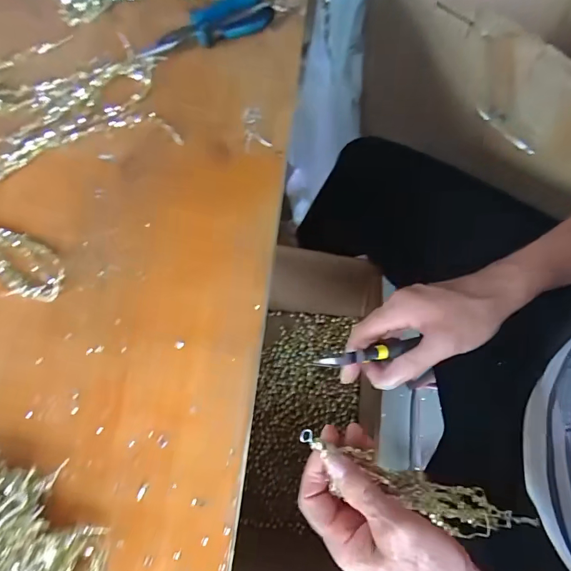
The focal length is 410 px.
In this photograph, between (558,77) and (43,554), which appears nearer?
(43,554)

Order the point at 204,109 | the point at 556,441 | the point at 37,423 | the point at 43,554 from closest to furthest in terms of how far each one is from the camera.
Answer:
the point at 43,554 → the point at 556,441 → the point at 37,423 → the point at 204,109

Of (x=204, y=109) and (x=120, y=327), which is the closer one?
(x=120, y=327)

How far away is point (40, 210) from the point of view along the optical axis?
416mm

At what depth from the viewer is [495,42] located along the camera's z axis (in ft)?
1.681

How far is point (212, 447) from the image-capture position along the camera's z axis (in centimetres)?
31.6

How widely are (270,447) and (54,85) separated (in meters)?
0.704

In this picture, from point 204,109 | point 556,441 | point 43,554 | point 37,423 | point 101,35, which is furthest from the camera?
point 101,35

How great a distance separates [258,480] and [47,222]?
644 mm

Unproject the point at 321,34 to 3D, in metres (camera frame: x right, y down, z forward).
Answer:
(0.050, -0.338, 0.591)

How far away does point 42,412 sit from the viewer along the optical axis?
342mm

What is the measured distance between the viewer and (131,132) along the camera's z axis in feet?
1.465

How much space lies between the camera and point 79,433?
1.091 feet

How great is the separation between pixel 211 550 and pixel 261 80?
0.438m

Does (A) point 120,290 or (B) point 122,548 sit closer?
(B) point 122,548

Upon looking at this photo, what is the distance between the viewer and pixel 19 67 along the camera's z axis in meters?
0.493

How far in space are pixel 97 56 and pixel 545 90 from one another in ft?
1.686

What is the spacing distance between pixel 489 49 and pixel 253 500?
840mm

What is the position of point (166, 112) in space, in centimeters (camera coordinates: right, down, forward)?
(-12.3, -17.7, 45.0)

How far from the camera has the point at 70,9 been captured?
502mm

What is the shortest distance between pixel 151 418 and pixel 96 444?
47 mm

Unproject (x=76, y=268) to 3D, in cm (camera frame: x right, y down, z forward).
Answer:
(-19.0, -1.3, 38.9)

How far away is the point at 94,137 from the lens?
0.447 metres
